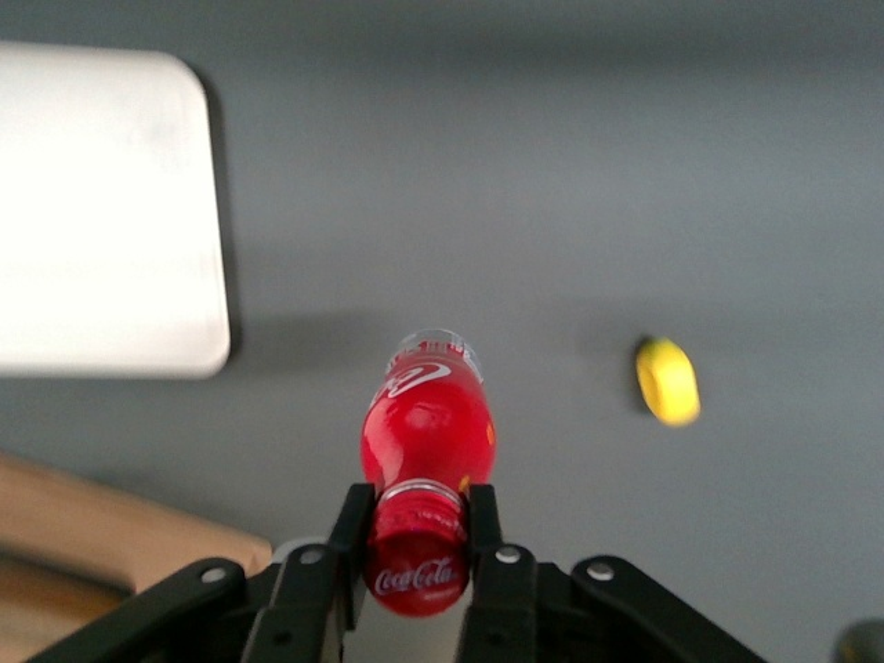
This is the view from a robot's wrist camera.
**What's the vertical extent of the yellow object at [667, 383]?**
~2.0 in

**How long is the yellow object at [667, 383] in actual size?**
~3.4 in

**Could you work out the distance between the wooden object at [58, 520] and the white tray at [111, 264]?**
~9.6 in

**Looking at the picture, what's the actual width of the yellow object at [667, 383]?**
~1.9 in

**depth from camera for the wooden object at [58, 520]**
~19.1 in

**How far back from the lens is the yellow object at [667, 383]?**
~19.1 in

